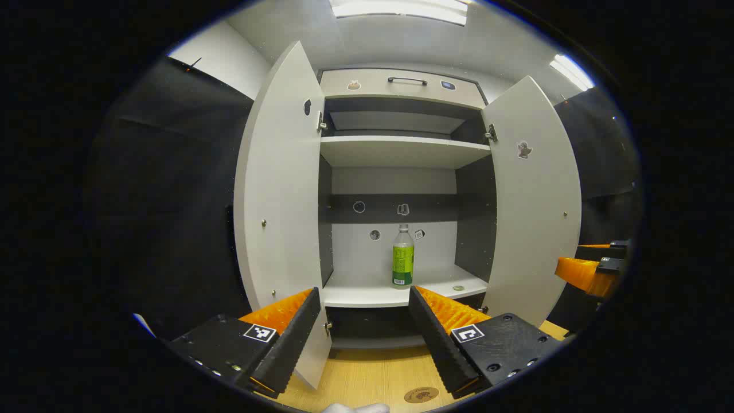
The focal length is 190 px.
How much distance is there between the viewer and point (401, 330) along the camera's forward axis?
0.467 m

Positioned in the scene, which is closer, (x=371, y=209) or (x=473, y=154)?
(x=473, y=154)

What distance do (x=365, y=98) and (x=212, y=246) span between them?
2.891 ft

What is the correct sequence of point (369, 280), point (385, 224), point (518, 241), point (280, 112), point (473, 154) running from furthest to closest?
point (385, 224) > point (369, 280) > point (473, 154) > point (518, 241) > point (280, 112)

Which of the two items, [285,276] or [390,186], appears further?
[390,186]

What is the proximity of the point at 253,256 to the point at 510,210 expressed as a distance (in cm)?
49.2

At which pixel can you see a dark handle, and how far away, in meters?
[408, 80], 0.387 meters

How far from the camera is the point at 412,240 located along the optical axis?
48.0 cm

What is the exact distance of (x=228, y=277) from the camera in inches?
25.29

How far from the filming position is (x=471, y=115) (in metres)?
0.431

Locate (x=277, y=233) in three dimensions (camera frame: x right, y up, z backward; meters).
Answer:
(-0.111, -0.035, -0.210)

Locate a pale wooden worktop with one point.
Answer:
(367,376)

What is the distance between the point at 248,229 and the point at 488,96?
676mm

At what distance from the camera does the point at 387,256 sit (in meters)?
0.645

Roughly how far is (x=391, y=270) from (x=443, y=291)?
0.802ft

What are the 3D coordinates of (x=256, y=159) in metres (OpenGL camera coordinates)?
(-0.114, 0.058, -0.159)

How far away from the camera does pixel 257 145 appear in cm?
15.7

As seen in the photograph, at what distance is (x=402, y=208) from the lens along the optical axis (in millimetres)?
648

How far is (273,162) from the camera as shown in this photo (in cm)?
19.7
